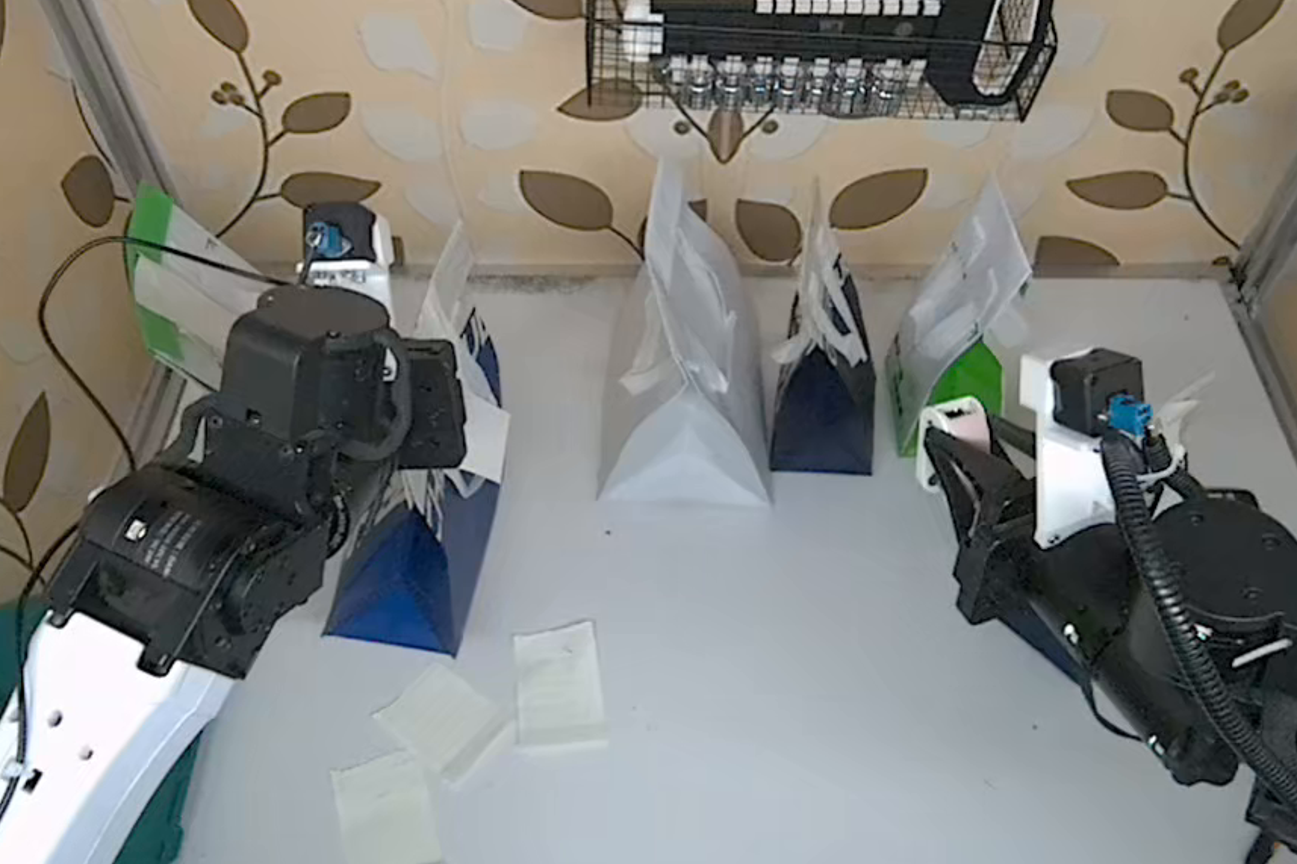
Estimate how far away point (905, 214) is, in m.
1.21
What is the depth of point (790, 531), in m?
1.02
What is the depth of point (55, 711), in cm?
41.2
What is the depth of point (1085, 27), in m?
1.04
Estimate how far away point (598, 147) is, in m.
1.14
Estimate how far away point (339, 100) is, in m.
1.10
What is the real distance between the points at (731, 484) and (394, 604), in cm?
35.5
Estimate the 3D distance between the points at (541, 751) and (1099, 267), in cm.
81.5
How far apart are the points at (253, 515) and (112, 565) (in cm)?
5.5
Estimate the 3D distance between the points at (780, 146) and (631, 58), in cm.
31.1
